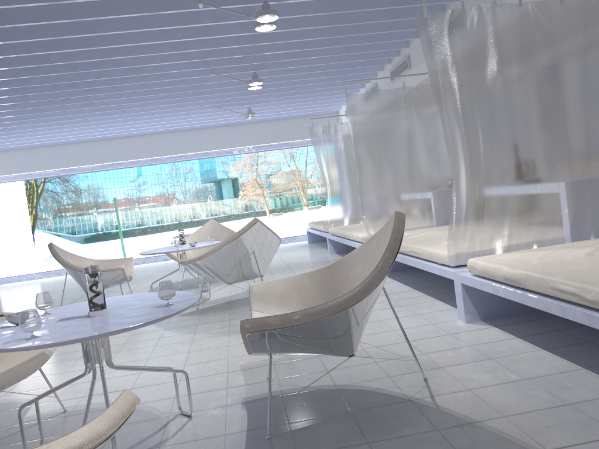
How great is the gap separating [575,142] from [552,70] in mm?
466

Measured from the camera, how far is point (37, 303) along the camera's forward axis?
2095 mm

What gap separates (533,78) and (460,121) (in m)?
0.56

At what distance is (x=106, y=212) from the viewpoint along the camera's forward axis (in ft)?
37.8

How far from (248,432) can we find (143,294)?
77cm

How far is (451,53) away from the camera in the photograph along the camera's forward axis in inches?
120

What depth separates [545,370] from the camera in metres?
2.22

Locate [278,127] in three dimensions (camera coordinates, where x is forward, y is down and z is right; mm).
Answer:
(10166, -1909, -418)

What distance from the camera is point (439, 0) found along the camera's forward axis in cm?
469

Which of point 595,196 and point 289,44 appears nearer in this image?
point 595,196

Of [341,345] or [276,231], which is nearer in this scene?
[341,345]

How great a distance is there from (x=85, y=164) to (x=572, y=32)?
868cm

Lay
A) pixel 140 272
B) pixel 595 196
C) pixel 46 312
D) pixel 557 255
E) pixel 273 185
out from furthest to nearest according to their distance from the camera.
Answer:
pixel 273 185, pixel 140 272, pixel 595 196, pixel 557 255, pixel 46 312

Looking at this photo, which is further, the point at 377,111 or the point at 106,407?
the point at 377,111

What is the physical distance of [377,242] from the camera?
234 cm

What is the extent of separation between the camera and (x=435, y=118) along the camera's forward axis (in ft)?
17.5

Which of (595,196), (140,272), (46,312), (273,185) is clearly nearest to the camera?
(46,312)

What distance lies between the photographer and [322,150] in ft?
24.4

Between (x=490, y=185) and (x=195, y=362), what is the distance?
6.76 ft

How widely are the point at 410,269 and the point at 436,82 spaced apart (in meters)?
2.57

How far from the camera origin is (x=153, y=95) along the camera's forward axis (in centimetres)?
678

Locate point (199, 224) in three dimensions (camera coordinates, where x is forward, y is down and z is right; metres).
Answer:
(11.79, -0.01, -2.28)

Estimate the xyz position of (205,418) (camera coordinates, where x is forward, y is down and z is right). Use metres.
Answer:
(2.19, 0.82, -0.40)
